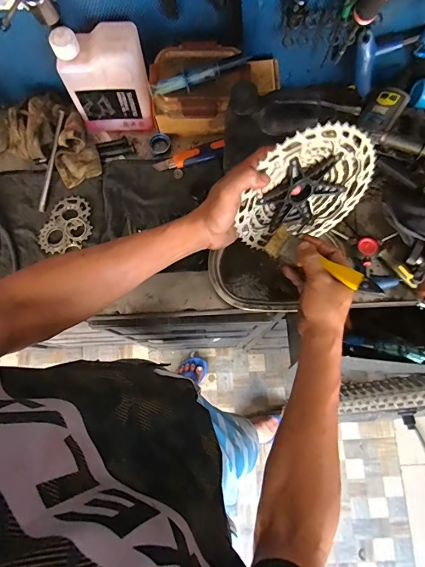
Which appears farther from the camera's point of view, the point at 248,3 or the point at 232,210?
the point at 248,3

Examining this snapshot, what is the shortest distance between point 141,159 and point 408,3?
1.569 ft

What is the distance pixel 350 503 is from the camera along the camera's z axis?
125.0 centimetres

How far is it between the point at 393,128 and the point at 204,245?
43.2 centimetres

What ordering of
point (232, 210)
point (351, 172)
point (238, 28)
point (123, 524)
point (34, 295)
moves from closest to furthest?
point (123, 524) → point (34, 295) → point (232, 210) → point (351, 172) → point (238, 28)

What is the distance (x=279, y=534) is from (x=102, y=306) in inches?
12.15

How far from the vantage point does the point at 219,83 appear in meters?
0.520

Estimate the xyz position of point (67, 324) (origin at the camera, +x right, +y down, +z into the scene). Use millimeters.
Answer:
(-167, 48, 405)

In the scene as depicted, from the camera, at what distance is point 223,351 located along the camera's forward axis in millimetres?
1374

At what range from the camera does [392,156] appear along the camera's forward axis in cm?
60.9

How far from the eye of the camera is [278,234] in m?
0.509

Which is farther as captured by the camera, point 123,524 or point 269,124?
point 269,124

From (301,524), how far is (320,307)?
23.4cm

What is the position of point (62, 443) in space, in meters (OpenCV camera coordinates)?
(-0.105, 0.112, 0.247)

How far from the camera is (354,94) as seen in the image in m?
0.676

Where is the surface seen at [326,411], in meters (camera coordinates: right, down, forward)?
(0.131, 0.147, 0.405)

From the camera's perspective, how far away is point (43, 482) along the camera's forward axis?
8.41 inches

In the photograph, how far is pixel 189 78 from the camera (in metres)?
0.509

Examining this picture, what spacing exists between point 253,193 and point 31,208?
0.410 meters

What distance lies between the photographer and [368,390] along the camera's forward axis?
2.533ft

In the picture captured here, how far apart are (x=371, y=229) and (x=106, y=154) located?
1.612 ft

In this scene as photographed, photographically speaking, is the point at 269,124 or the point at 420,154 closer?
the point at 269,124

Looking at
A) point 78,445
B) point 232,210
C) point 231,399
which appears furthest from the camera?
point 231,399
